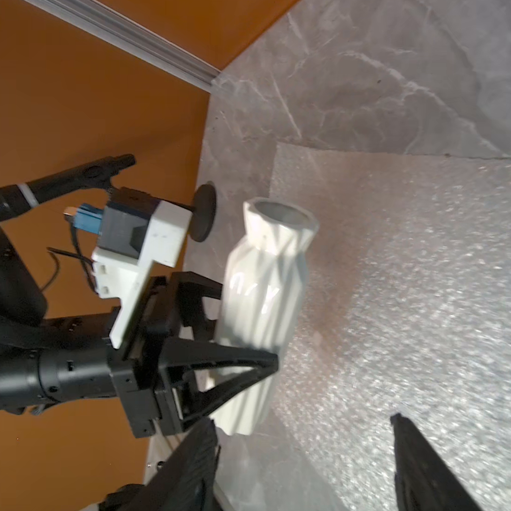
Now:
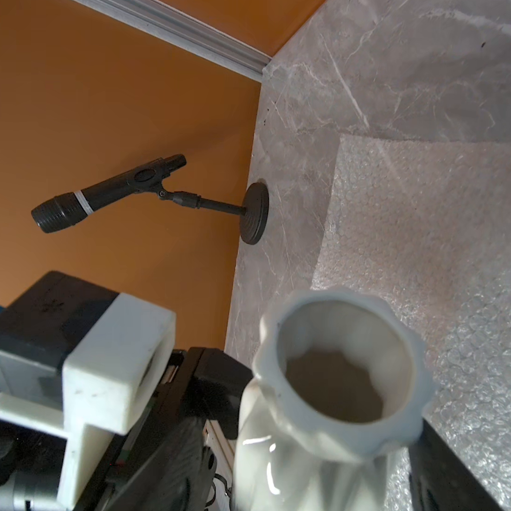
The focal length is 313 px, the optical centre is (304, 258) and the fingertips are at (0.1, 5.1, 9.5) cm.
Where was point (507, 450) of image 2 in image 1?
[388, 369]
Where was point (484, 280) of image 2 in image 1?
[376, 252]
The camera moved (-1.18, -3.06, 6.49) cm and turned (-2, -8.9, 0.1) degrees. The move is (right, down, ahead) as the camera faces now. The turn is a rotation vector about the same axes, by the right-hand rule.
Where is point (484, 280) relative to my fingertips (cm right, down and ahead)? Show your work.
Same point in image 1: (376, 252)
Lens distortion: small
Without the rotation = (376, 252) rotated by (2, 8.9, -0.1) degrees = (430, 240)
Parallax in x = 430 - 484 = -54 px
Pixels from centre = 430 - 304 = 126 px
Depth = (focal length * move right - pixels from centre * move ahead) / parallax = (313 * (-1.18) - 126 * 6.49) / (-54) = (-369.34 - 817.74) / (-54) = -1187.08 / (-54) = 22.0 cm
Right of the camera ~ 12.8 cm
Down from the camera ~ 1.4 cm
Offset = (right, down, depth) - fingertips = (12.8, 1.4, 22.0) - (0.1, 5.1, 9.5) = (12.7, -3.7, 12.5) cm
Between the fingers? no
